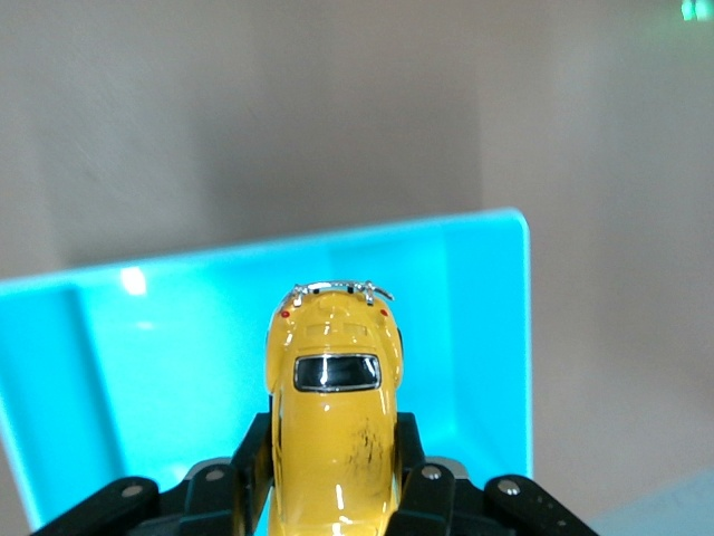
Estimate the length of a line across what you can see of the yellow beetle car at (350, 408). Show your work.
Actual span: about 3.8 cm
Endpoints: (271, 408), (395, 408)
Span in the image = 395 - 271 = 124 px
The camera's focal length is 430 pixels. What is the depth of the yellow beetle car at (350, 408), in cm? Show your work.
Distance = focal length * actual span / span in the image = 430 * 3.8 / 124 = 13.2 cm
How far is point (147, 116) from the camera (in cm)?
29.8
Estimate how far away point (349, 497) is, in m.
0.125
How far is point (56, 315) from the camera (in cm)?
27.5
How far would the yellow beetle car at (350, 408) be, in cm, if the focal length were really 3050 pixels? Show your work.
Distance = focal length * actual span / span in the image = 3050 * 3.8 / 124 = 93.5 cm
